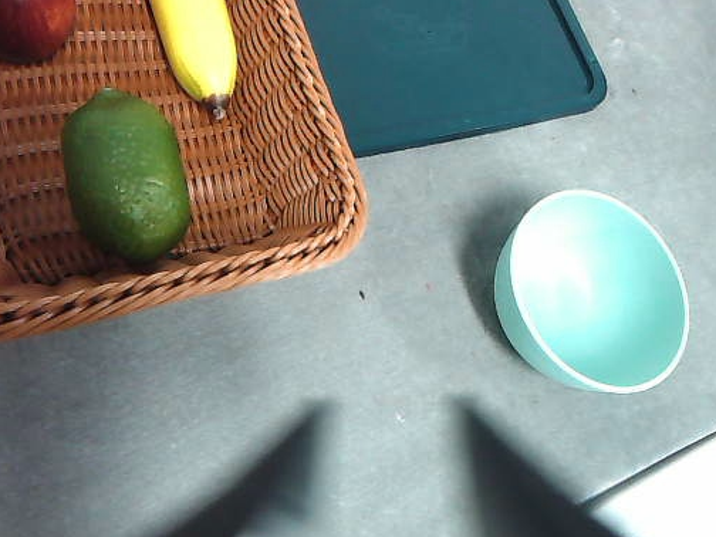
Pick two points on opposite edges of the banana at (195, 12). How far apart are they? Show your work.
Physical size ≈ 3.9 cm
Opposite edges: (157, 23), (227, 5)
Apparent size = √((227 - 157)² + (23 - 5)²) = 72 px
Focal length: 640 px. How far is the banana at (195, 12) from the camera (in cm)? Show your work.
Depth = focal length · physical size / apparent size = 640 · 3.9 / 72 = 34.7 cm
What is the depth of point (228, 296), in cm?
34.0
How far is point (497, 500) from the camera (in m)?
0.083
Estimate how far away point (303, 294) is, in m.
0.355
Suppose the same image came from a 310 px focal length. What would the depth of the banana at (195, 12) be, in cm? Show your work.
Depth = focal length · physical size / apparent size = 310 · 3.9 / 72 = 16.8 cm
